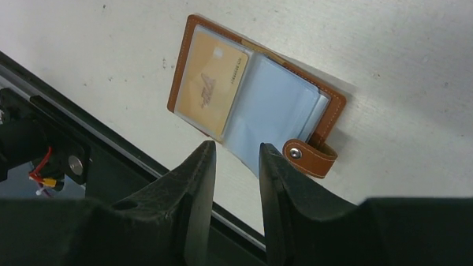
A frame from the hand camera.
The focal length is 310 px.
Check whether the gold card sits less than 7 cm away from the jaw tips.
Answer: No.
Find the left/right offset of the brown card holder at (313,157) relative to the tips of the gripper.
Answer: Right by 5.4 cm.
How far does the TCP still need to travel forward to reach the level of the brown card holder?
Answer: 3.7 cm.
